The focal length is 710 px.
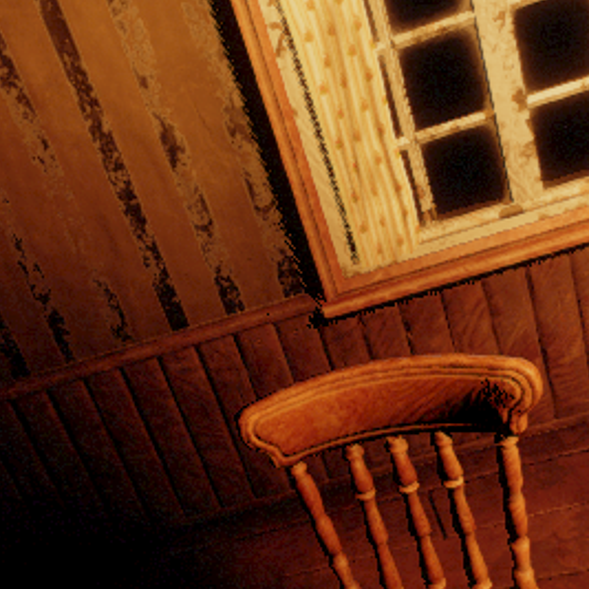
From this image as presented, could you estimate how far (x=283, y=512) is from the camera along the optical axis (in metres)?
2.95

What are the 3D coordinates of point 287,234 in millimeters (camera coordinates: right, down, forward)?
(-35, -223, 2549)

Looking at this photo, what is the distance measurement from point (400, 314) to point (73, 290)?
3.99 feet

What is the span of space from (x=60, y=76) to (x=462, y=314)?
1.66 metres

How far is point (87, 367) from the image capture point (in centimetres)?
268

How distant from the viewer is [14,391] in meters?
2.69

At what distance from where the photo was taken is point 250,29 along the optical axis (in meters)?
2.15

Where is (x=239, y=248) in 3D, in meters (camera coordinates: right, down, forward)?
(-0.21, -0.18, 2.56)

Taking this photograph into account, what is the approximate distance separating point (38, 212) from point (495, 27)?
1664 millimetres

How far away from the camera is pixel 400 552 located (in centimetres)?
263

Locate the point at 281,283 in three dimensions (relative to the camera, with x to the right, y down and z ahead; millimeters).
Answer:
(-61, -49, 2630)

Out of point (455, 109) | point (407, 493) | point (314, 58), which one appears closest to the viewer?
point (407, 493)

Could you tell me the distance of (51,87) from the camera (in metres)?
2.24

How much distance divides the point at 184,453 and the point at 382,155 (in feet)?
4.66

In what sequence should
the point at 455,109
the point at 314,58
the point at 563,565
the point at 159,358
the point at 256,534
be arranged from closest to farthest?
the point at 314,58 → the point at 563,565 → the point at 159,358 → the point at 256,534 → the point at 455,109

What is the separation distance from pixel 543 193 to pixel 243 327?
1.17 metres

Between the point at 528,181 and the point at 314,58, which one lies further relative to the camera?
the point at 528,181

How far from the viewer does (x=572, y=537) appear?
2508mm

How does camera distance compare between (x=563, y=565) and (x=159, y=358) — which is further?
(x=159, y=358)

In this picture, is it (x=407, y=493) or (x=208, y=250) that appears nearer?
(x=407, y=493)

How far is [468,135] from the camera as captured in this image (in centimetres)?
966

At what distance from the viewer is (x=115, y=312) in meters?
2.62

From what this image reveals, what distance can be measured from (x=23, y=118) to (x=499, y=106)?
5.28ft
